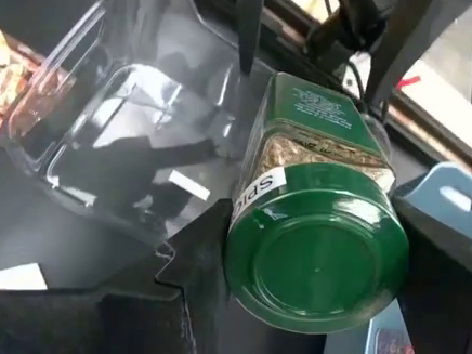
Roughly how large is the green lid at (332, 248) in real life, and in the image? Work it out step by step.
Actual size: about 4.3 cm
Edges: (226, 248), (407, 248)
Size in pixels = 407 - 226 = 181 px
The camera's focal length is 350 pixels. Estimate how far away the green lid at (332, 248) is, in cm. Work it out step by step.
Distance from the camera = focal length * actual size / size in pixels = 350 * 4.3 / 181 = 8.3 cm
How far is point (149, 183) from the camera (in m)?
0.304
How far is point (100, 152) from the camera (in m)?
0.291
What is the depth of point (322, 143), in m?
0.101
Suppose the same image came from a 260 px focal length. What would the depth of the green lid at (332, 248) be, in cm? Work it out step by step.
Distance from the camera = focal length * actual size / size in pixels = 260 * 4.3 / 181 = 6.2 cm
